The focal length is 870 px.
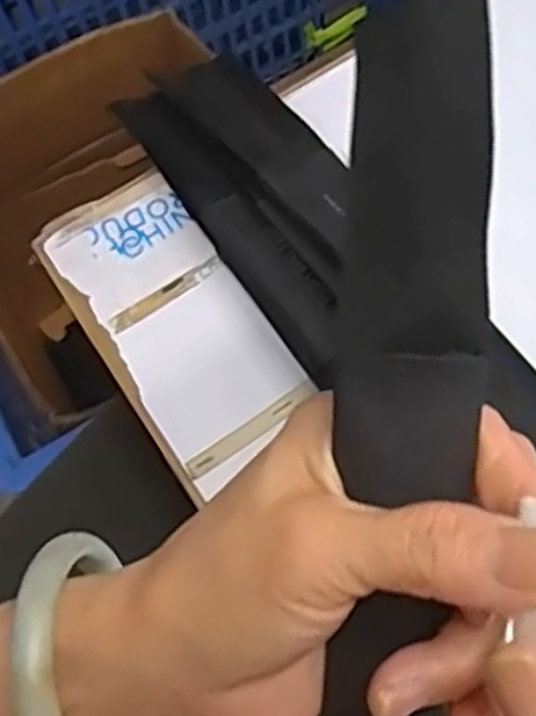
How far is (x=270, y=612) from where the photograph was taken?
0.695ft

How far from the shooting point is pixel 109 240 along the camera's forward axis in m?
0.462

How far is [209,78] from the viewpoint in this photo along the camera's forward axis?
48.4 centimetres

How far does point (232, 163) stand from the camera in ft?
1.432

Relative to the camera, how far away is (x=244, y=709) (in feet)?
0.784

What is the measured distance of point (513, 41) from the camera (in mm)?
476

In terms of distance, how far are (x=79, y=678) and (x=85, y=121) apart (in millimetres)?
848

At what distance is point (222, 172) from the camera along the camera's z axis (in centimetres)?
43.9

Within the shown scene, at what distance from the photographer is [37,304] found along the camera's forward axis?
121.7 centimetres

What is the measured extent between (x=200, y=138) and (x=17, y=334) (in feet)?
2.772

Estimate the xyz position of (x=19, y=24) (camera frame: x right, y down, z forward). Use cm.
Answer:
(-32.7, -43.6, 110.1)

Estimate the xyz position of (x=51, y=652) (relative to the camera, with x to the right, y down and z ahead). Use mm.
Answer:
(-57, 77, 247)

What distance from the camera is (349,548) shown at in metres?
0.206

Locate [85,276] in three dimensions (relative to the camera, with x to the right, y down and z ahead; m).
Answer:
(-0.095, -0.043, 0.456)

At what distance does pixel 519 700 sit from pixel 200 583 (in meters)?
0.076
